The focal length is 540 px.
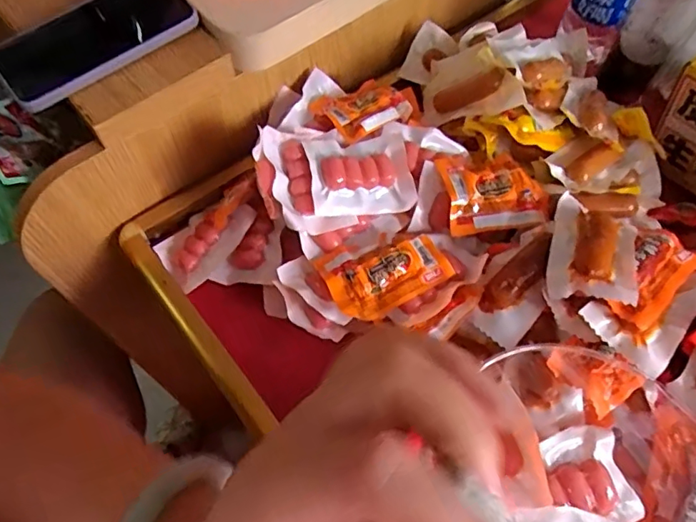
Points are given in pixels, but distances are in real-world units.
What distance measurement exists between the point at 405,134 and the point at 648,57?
0.269 meters

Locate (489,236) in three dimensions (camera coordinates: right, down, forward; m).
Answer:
(0.122, -0.021, 0.467)

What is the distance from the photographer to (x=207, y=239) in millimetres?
477

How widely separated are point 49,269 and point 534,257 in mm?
400

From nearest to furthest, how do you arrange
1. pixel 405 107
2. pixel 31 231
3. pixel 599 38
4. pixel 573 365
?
pixel 573 365
pixel 31 231
pixel 405 107
pixel 599 38

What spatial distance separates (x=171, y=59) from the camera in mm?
444

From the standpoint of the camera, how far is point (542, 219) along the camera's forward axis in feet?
1.465

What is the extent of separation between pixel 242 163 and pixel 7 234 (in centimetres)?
20.6

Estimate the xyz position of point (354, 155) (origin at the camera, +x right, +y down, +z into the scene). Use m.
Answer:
(0.005, -0.090, 0.461)

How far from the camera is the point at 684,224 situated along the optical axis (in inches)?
18.42

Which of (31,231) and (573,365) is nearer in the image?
(573,365)

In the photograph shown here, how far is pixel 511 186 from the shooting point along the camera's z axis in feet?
1.477

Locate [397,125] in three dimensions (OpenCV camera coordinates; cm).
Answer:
(4.4, -11.9, 47.5)

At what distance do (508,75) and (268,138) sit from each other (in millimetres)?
215

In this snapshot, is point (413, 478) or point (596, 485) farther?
point (596, 485)

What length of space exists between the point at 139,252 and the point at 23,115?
0.492 ft

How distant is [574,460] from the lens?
330 mm

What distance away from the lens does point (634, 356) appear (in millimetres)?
365

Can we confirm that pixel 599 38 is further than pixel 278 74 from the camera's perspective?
Yes

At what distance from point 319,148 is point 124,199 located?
6.90 inches

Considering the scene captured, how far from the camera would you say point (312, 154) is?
0.438 meters

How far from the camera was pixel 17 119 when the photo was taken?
0.460m

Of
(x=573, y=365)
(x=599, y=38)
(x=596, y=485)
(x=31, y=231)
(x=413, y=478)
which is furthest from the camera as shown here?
(x=599, y=38)
